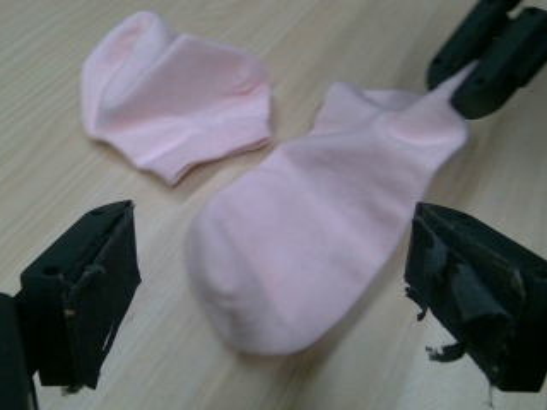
the soft pale-pink cotton sock at <175, 89> real width: 75 mm.
the soft pale-pink cotton sock at <175, 89> range from camera: 203 mm.
